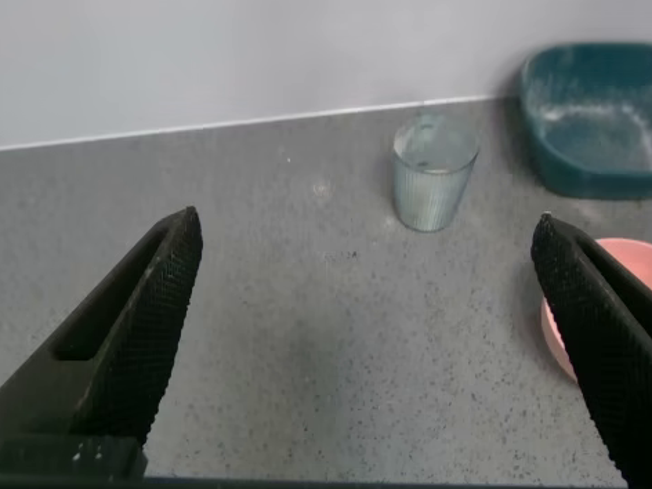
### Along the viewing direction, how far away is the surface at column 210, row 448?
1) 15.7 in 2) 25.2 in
1

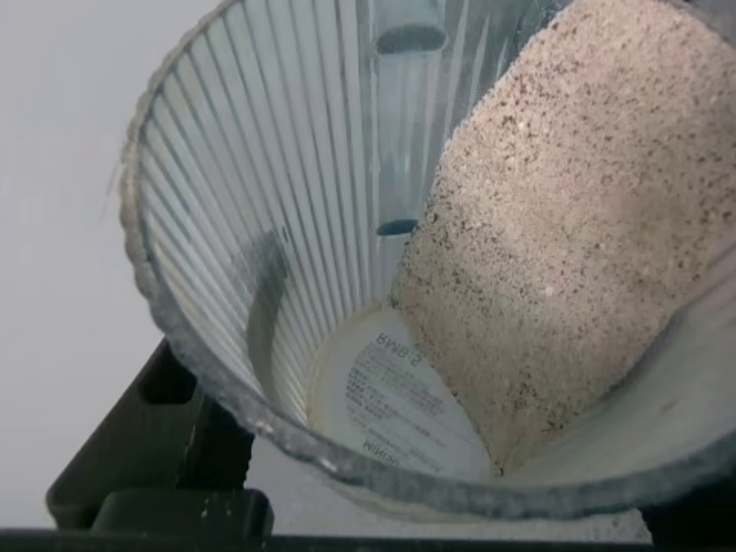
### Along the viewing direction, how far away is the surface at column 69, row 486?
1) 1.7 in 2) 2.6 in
2

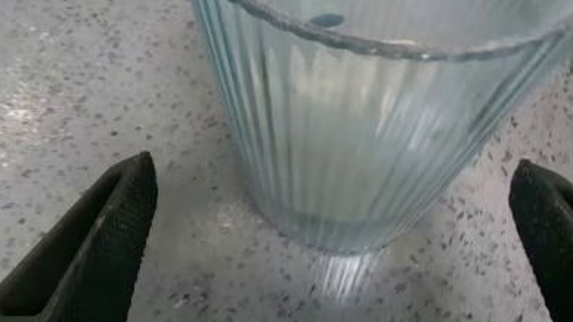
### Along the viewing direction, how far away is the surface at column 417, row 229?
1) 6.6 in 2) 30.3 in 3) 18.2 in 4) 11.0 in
1

